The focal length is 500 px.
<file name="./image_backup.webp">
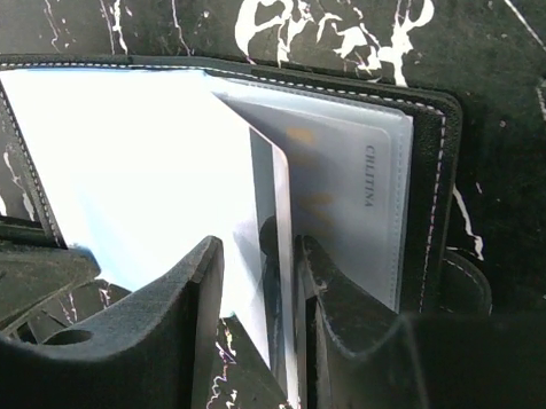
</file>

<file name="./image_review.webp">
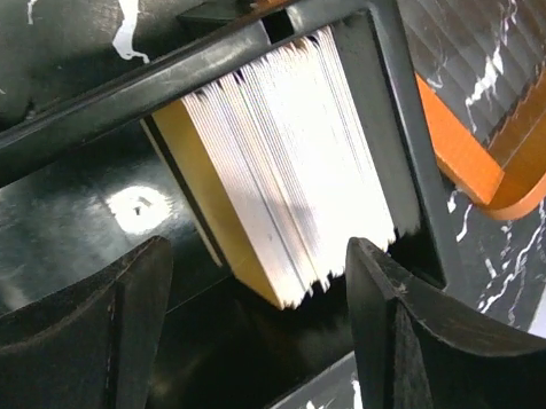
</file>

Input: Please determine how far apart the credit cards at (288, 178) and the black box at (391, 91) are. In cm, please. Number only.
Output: 4.2
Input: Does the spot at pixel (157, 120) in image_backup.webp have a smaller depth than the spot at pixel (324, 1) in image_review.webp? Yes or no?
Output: no
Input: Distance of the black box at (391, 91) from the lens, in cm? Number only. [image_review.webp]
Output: 14.4
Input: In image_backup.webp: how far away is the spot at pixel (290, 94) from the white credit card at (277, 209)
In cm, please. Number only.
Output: 3.5
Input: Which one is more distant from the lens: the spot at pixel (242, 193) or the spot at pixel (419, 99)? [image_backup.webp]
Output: spot at pixel (242, 193)
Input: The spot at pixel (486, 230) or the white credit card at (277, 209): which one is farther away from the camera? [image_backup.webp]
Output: white credit card at (277, 209)
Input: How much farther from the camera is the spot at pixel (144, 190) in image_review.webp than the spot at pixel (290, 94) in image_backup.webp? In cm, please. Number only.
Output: 7.0
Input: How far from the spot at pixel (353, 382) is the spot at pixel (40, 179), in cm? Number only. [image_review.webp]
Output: 20.3
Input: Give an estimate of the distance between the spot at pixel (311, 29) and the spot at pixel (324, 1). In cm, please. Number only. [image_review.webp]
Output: 0.7
